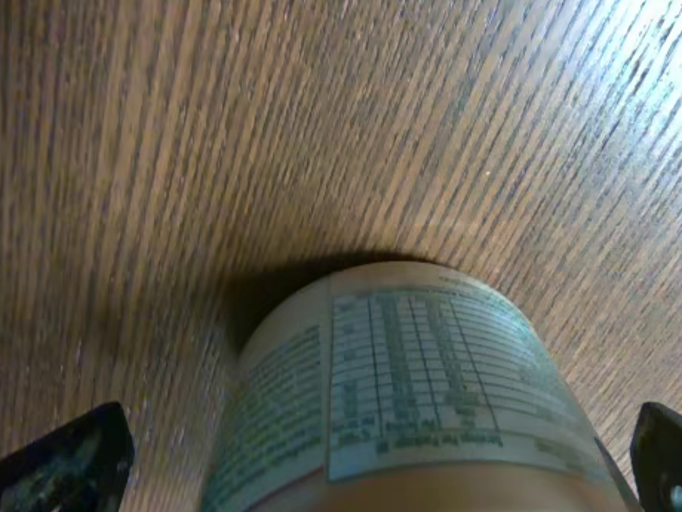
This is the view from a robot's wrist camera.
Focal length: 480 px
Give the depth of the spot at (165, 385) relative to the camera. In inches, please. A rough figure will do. 4 in
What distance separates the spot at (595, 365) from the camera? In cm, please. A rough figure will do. 11 cm
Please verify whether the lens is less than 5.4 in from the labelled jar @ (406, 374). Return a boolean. true
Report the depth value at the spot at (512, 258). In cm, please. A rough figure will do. 10 cm
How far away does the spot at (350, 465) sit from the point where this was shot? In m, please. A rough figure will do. 0.05 m
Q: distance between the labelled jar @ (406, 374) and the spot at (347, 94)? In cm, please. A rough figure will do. 5 cm
